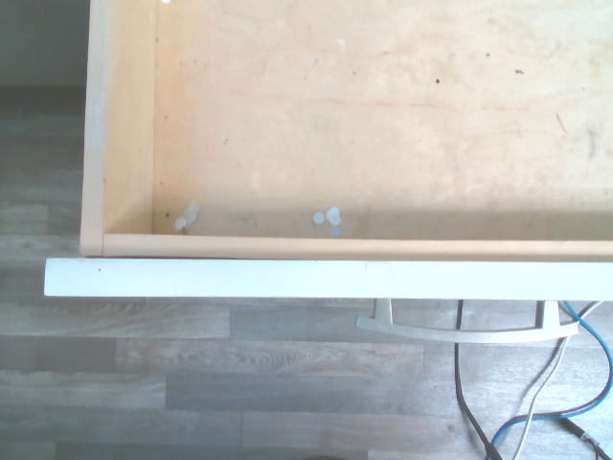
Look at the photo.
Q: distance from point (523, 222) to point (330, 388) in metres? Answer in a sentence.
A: The distance of point (523, 222) from point (330, 388) is about 0.770 metres.
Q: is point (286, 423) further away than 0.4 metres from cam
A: Yes.
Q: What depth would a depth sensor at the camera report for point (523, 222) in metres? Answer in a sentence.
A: In this image, the depth of point (523, 222) is roughly 0.400 metres.
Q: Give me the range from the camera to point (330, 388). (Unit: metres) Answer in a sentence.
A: The depth of point (330, 388) is 1.097 metres.
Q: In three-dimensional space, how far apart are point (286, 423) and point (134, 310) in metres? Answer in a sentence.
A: The straight-line distance between point (286, 423) and point (134, 310) is 0.361 metres.
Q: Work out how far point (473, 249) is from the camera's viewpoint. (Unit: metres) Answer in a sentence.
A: Relative to the camera, point (473, 249) sits at a depth of 0.310 metres.
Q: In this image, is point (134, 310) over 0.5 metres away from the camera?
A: Yes.
